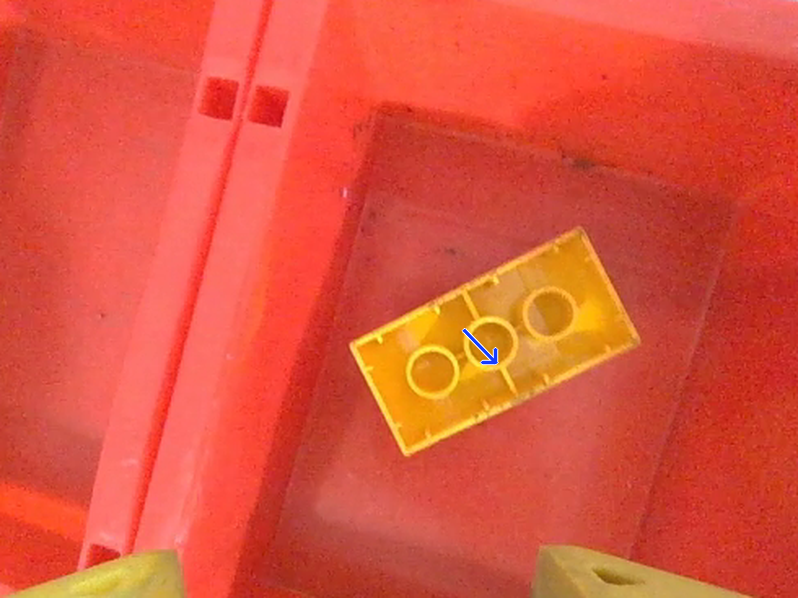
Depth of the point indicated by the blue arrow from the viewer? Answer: 16.0 centimetres
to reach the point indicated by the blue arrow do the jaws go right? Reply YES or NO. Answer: YES
